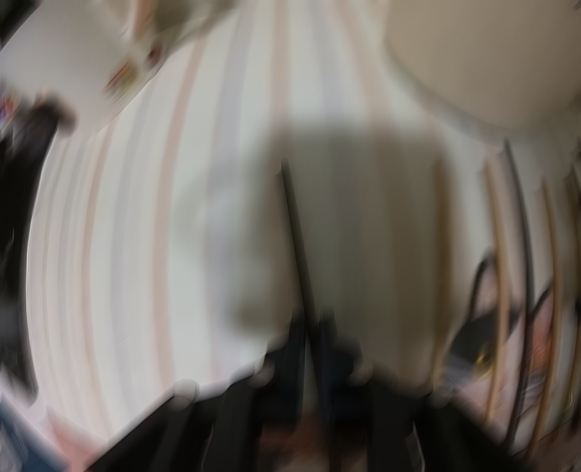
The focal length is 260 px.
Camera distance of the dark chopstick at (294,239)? about 14 cm
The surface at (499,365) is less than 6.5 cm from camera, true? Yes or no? no
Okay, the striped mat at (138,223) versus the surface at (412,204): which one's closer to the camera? the surface at (412,204)
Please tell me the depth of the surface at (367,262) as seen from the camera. about 14 cm
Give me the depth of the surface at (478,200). about 14 cm
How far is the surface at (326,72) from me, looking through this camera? about 17 cm
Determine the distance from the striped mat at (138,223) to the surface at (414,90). about 23 cm
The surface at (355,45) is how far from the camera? about 18 cm
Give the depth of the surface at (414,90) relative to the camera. about 16 cm
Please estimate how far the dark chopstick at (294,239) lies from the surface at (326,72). about 14 cm
